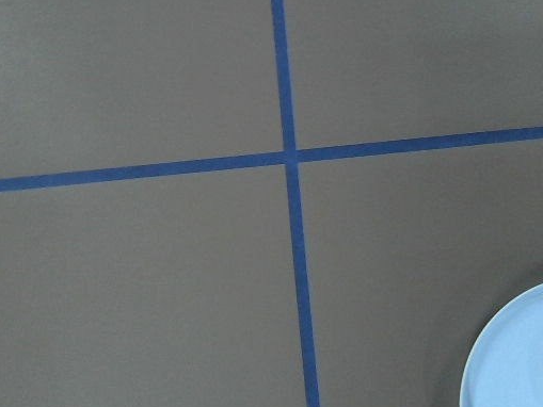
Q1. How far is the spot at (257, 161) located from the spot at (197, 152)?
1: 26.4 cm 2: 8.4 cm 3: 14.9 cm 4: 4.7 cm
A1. 4

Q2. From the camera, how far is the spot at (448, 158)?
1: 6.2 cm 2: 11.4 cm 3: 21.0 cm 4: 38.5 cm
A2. 4

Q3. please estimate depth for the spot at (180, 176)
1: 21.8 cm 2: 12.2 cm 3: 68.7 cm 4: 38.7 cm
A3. 4

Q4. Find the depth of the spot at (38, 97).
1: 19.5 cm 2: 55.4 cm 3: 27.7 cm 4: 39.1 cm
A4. 4

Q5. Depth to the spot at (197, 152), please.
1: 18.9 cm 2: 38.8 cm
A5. 2

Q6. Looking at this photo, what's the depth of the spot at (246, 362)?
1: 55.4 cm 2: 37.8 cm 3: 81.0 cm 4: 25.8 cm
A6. 2

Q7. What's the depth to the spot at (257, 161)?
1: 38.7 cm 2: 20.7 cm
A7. 1

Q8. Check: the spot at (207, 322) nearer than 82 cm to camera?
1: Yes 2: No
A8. 1

